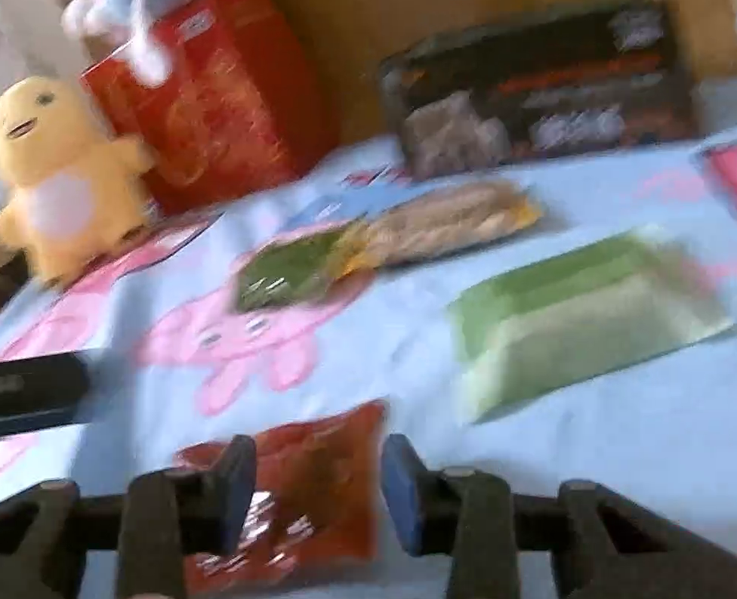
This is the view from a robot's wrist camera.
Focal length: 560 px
[request] Who's closer to the camera, the spot at [39, 100] or the spot at [172, 331]? Tell me briefly.
[reply] The spot at [172, 331] is nearer the lens.
[request] Estimate the distance that separates the spot at [172, 331] and the spot at [39, 100]. Tell me briefly.
[reply] About 32 cm.
[request] distance from camera to the spot at [164, 33]? Tell me briefly.
[reply] Roughly 45 cm from the viewpoint.
